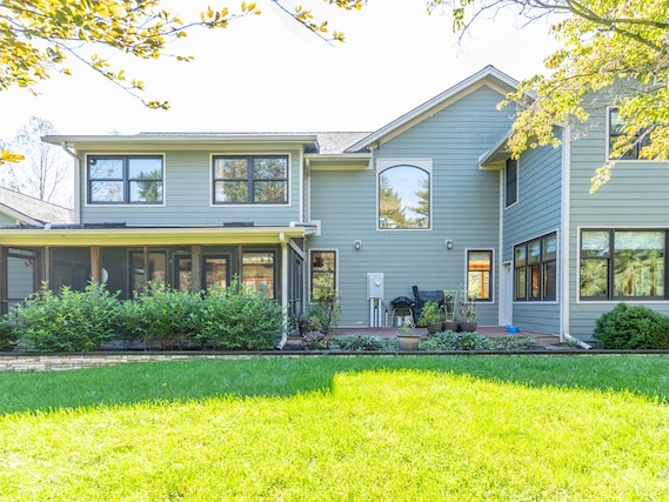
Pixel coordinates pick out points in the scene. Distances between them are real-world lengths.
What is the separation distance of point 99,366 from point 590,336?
29.4 ft

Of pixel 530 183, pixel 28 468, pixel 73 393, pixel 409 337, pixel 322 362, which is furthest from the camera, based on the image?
pixel 530 183

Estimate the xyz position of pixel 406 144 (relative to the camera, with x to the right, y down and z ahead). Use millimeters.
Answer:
(1981, -2960, 11026)

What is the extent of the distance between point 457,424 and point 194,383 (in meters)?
3.02

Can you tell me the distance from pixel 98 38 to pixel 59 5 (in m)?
0.35

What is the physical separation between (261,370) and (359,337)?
2.38 meters

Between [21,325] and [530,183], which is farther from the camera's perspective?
[530,183]

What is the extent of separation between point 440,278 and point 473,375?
6181 mm

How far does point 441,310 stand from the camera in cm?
1033

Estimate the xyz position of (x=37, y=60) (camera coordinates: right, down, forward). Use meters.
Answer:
(-1.67, -1.07, 2.19)

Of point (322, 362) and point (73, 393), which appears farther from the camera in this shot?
point (322, 362)

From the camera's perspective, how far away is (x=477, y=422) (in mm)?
3395

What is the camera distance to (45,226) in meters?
8.61

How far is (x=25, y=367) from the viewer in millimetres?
6293

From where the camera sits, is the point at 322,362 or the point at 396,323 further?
the point at 396,323

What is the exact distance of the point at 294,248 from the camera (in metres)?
9.22

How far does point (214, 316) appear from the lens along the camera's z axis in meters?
6.67

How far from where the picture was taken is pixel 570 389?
4.33 meters

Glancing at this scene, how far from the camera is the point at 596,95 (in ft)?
25.7

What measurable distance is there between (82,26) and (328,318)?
28.1ft

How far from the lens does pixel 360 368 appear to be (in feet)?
17.6

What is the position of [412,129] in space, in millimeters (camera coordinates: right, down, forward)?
(2137, -3339, 10990)

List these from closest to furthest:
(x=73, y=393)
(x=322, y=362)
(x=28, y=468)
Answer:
(x=28, y=468) → (x=73, y=393) → (x=322, y=362)
